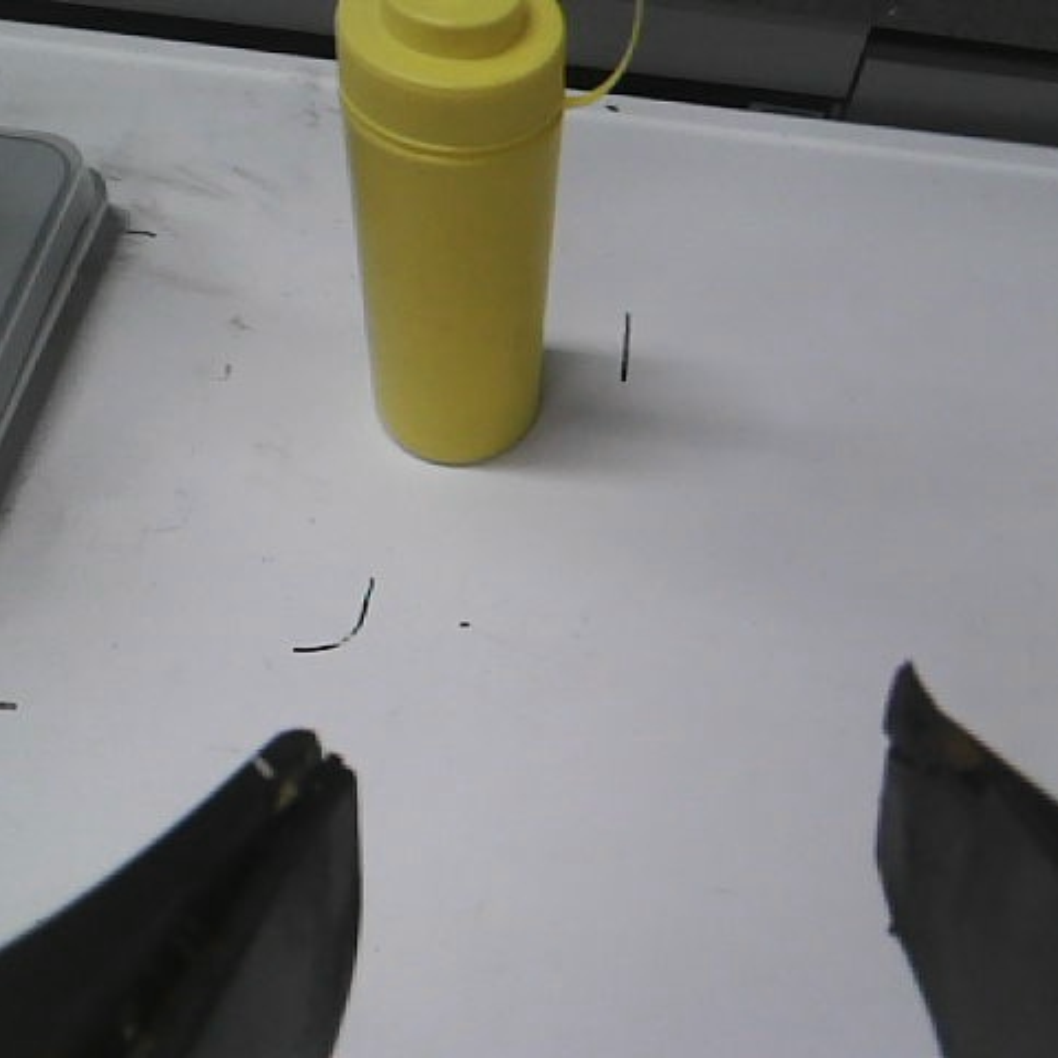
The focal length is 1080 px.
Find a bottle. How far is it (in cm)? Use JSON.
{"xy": [452, 82], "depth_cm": 27.3}
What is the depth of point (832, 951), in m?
0.323
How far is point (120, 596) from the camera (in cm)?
36.5
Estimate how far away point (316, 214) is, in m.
0.473
